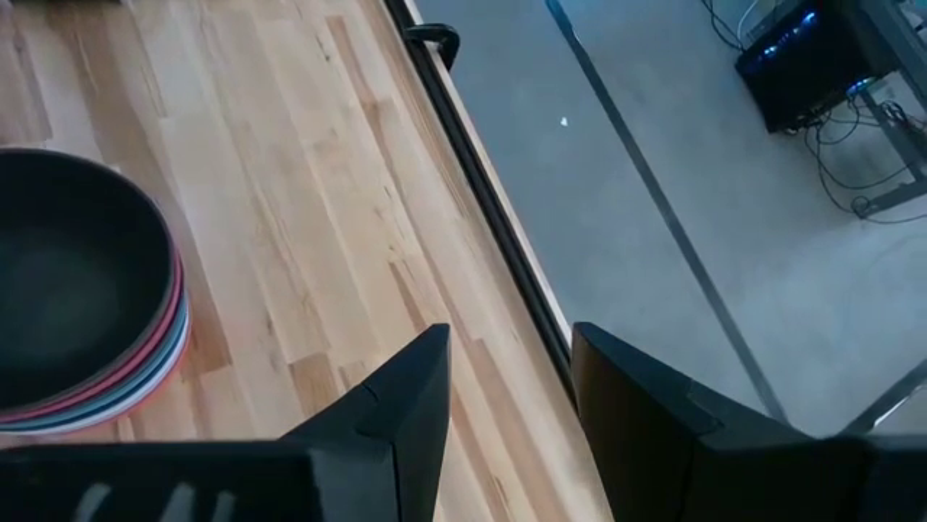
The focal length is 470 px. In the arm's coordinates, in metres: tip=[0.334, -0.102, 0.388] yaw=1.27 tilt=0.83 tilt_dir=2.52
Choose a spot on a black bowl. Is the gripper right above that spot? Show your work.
Black bowl: at (84, 238)
Spot straight below the gripper: (349, 439)
Error right in the picture: about -0.210 m
Error up in the picture: about 0.121 m
Picture right, in the arm's axes = (cos(yaw), sin(yaw)) = (cos(1.27), sin(1.27)) = (0.296, 0.955)
Picture up, in the arm's axes = (-sin(yaw), cos(yaw)) = (-0.955, 0.296)
Move = error right * picture right + error up * picture up = -0.210 * (0.296, 0.955) + 0.121 * (-0.955, 0.296) = (-0.178, -0.165) m
Goal = tip + move = (0.334, -0.102) + (-0.178, -0.165) = (0.156, -0.267) m
Length of the move = sqrt((-0.178)^2 + (-0.165)^2) = 0.243 m
Lined up (within 0.02 m)? 0.243 >= 0.02, so no
